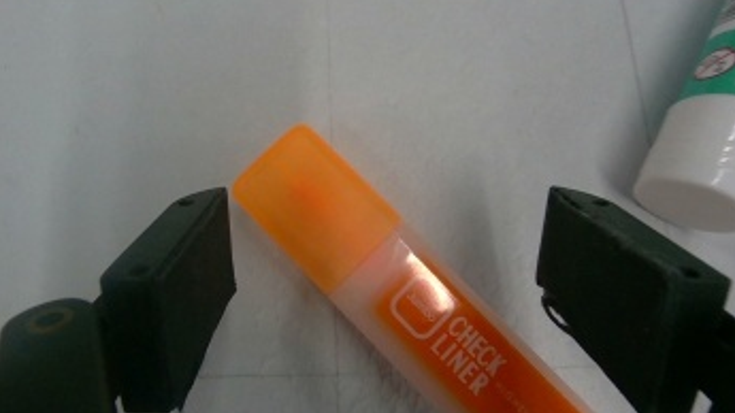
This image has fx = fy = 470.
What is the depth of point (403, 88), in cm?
13.7
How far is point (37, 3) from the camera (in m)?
0.143
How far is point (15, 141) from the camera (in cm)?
13.4
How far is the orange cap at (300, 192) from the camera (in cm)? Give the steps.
Real size ≈ 3.5 cm
Edges: (262, 154), (365, 257)
Size in the image = √((365 - 262)² + (257 - 154)²) = 146 px
Depth = focal length · real size / size in the image = 470 · 3.5 / 146 = 11.3 cm
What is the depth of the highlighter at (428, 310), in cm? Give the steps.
Real size ≈ 2.5 cm
Edges: (383, 355), (459, 280)
Size in the image = √((459 - 383)² + (355 - 280)²) = 107 px
Depth = focal length · real size / size in the image = 470 · 2.5 / 107 = 11.0 cm
